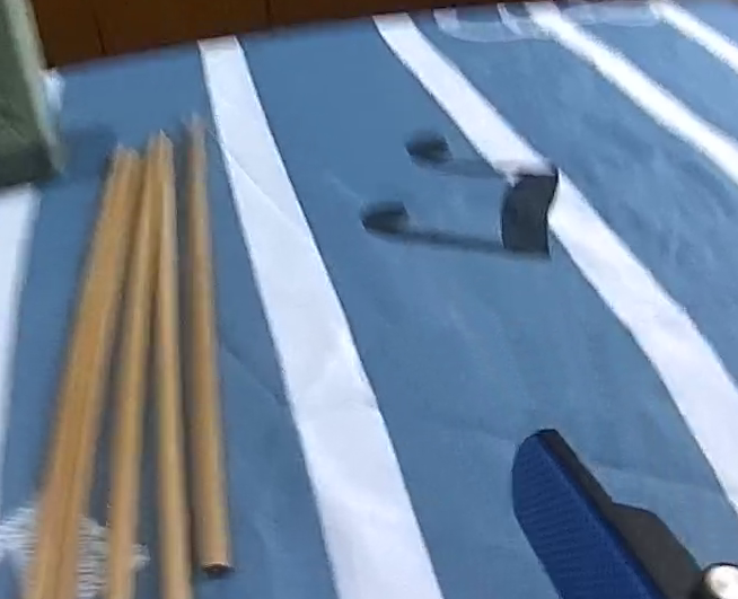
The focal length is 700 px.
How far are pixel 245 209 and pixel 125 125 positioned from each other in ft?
0.41

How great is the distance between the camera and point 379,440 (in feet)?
0.73

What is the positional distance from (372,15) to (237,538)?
155.7 centimetres

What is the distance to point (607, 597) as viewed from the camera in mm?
85

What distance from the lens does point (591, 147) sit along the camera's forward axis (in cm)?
36.4

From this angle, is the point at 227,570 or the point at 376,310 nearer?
the point at 227,570

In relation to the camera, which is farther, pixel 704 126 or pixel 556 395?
pixel 704 126

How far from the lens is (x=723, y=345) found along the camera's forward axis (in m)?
0.25

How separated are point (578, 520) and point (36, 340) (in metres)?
0.23

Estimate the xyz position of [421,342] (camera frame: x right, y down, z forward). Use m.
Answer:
(0.020, 0.016, 0.257)

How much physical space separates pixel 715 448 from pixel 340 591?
0.14m

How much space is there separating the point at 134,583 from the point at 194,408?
68 mm

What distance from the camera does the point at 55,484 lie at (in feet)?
0.66

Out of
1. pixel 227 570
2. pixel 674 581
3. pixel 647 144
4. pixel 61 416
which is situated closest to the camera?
pixel 674 581

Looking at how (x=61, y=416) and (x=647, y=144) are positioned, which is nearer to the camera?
(x=61, y=416)

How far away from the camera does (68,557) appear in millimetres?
183

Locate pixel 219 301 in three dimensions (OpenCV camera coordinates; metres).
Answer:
(-0.059, 0.001, 0.273)

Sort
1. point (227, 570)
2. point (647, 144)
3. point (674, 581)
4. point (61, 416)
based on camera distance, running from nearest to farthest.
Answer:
point (674, 581) → point (227, 570) → point (61, 416) → point (647, 144)

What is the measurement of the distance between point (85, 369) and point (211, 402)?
0.05 meters

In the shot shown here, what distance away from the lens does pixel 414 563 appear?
192 millimetres

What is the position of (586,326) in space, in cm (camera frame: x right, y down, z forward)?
(8.5, 1.1, 26.3)

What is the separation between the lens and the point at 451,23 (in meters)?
0.51

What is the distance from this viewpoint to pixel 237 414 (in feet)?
0.76
